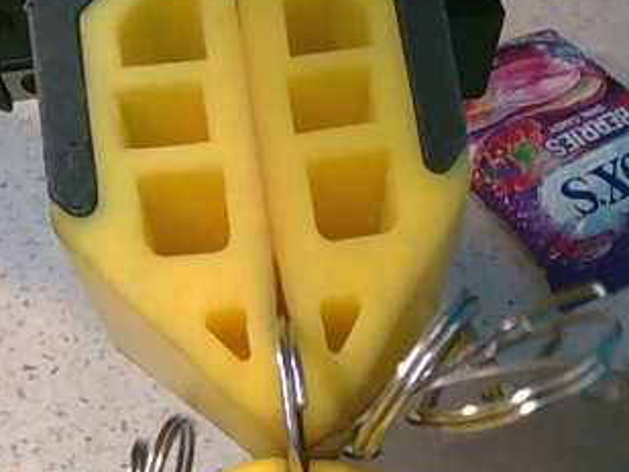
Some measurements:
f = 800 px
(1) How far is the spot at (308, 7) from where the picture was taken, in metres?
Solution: Around 0.10 metres.
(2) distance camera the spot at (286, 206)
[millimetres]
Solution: Around 94 millimetres.
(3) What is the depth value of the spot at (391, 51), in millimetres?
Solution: Around 99 millimetres.
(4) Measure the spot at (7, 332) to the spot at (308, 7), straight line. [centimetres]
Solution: Around 27 centimetres.
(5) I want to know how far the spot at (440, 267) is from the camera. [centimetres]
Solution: Around 10 centimetres.
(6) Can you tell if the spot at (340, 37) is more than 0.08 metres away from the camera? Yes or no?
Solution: Yes.
